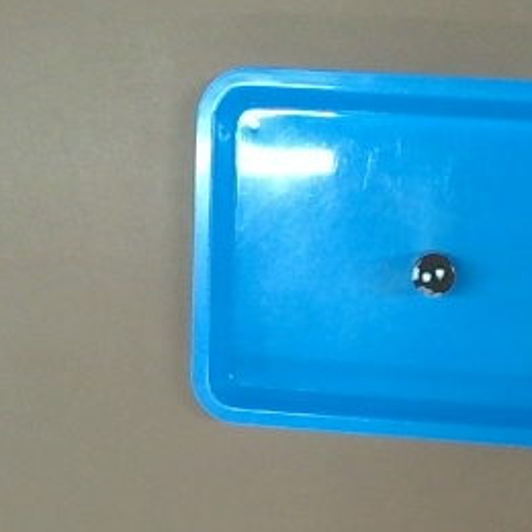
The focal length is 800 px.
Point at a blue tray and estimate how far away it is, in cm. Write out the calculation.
Position in the image: (338, 181)
Opposite edges: (406, 434), (434, 79)
Span in pixels = sqrt((434 - 406)^2 + (434 - 79)^2) = 356 px
Real span ≈ 26.1 cm
Depth = focal length * real span / span in pixels = 800 * 26.1 / 356 = 58.7 cm
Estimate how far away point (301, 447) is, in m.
0.65
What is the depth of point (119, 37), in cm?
59.5
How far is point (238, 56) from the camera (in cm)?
59.2
